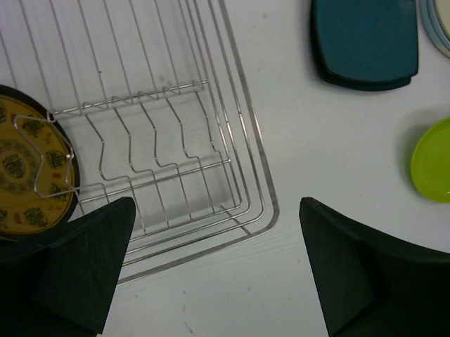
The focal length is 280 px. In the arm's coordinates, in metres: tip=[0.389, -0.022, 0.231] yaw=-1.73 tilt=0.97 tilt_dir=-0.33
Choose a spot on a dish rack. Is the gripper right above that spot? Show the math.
Dish rack: at (239, 134)
Spot straight below the gripper: (181, 195)
Offset right in the picture: about 0.081 m
Offset up in the picture: about 0.086 m
Picture right, in the arm's axes = (cos(yaw), sin(yaw)) = (cos(-1.73), sin(-1.73)) = (-0.159, -0.987)
Picture up, in the arm's axes = (-sin(yaw), cos(yaw)) = (0.987, -0.159)
Move = offset right * picture right + offset up * picture up = 0.081 * (-0.159, -0.987) + 0.086 * (0.987, -0.159) = (0.072, -0.094) m
Goal = tip + move = (0.389, -0.022) + (0.072, -0.094) = (0.461, -0.116) m
Distance to move = sqrt(0.072^2 + (-0.094)^2) = 0.118 m
Lined up (within 0.02 m)? 0.118 >= 0.02, so no
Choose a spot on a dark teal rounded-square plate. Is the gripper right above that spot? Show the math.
Dark teal rounded-square plate: at (365, 38)
Spot straight below the gripper: (181, 195)
Offset right in the picture: about 0.271 m
Offset up in the picture: about 0.234 m
Picture right, in the arm's axes = (cos(yaw), sin(yaw)) = (cos(-1.73), sin(-1.73)) = (-0.159, -0.987)
Picture up, in the arm's axes = (-sin(yaw), cos(yaw)) = (0.987, -0.159)
Move = offset right * picture right + offset up * picture up = 0.271 * (-0.159, -0.987) + 0.234 * (0.987, -0.159) = (0.188, -0.305) m
Goal = tip + move = (0.389, -0.022) + (0.188, -0.305) = (0.577, -0.327) m
Distance to move = sqrt(0.188^2 + (-0.305)^2) = 0.358 m
Lined up (within 0.02 m)? 0.358 >= 0.02, so no
